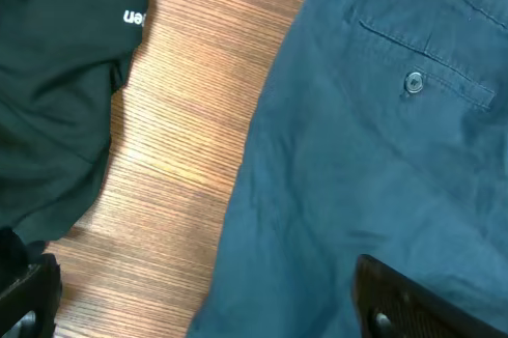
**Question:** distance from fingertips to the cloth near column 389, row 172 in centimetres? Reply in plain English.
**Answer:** The gap from the gripper tips to the cloth near column 389, row 172 is around 21.4 cm.

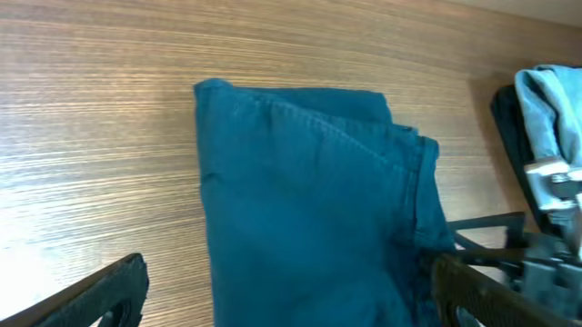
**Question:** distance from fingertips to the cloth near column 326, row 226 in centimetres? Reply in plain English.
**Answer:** The gap from the gripper tips to the cloth near column 326, row 226 is around 19.8 cm.

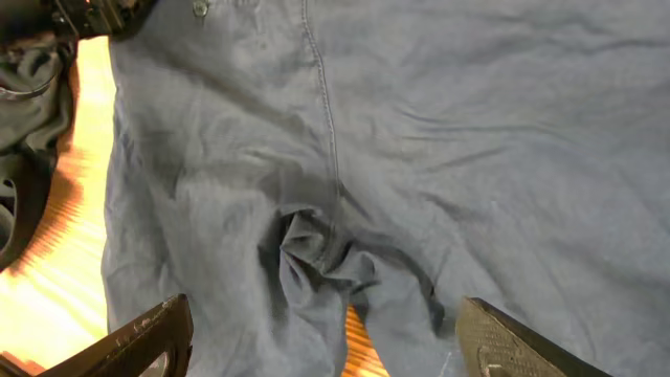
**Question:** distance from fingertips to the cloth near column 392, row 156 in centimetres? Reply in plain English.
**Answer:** The gap from the gripper tips to the cloth near column 392, row 156 is around 17.4 cm.

